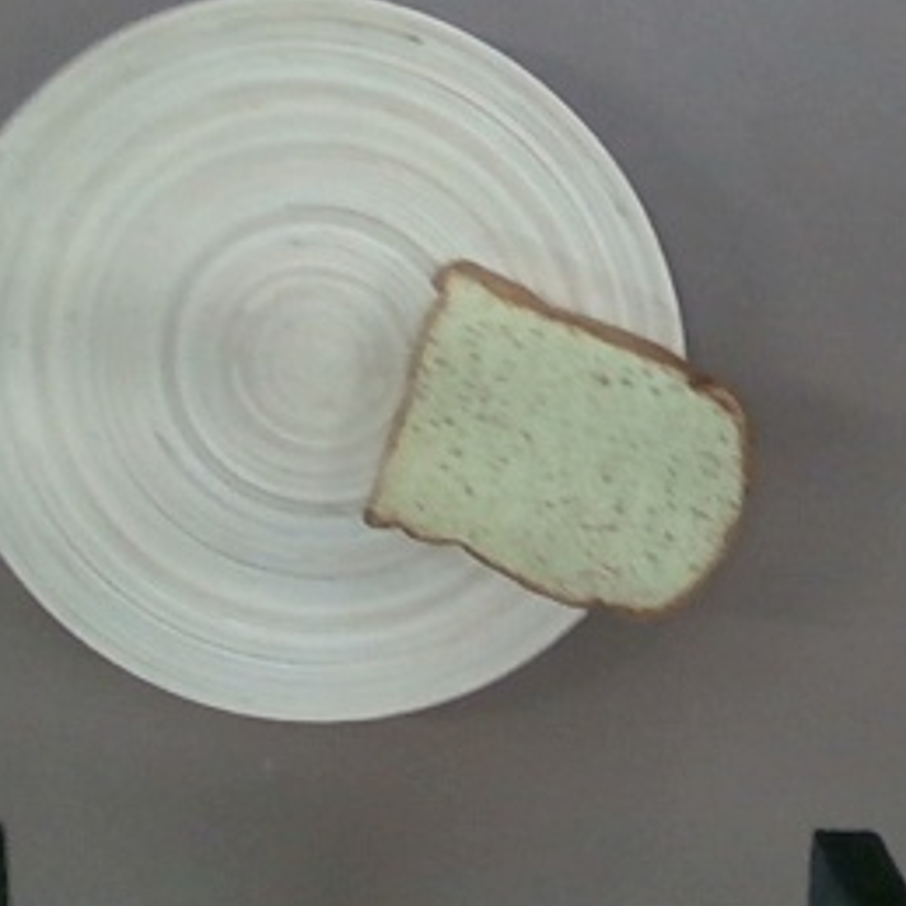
Question: I'm about to grab the slice at (564, 449). How wide is it, in cm? Digits only.
Answer: 13.7

Question: how far away is the slice at (564, 449) from the plate at (197, 239)
(in cm) Digits only.
Answer: 17.1

